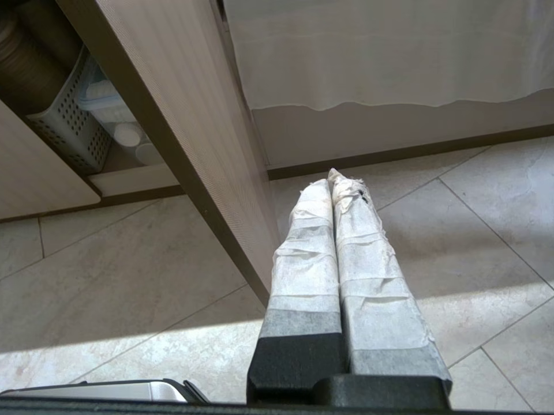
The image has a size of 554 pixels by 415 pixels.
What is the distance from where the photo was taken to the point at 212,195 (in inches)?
11.41

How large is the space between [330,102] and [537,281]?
1.720 feet

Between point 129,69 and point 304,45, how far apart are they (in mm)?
481

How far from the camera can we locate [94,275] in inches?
34.85

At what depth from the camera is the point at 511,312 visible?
65.6 centimetres

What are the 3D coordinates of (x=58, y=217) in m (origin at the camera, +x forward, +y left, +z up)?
(1.011, 0.569, -0.025)

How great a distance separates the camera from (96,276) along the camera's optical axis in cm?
88.2

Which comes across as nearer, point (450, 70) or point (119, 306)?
point (450, 70)

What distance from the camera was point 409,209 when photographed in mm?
818

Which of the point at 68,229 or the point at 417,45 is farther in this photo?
the point at 68,229

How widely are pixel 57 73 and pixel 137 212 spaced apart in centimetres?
35.3

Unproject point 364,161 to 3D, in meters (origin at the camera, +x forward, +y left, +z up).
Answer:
(0.898, -0.215, 0.113)

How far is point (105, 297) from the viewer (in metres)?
0.847

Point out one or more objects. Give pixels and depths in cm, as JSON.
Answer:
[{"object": "perforated basket", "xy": [69, 129], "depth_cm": 86.0}]

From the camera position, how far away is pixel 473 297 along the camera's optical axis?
686 mm

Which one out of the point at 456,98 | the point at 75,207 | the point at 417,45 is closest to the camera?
the point at 417,45

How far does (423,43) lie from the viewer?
0.609 m

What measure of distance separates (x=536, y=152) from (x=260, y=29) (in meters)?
0.697
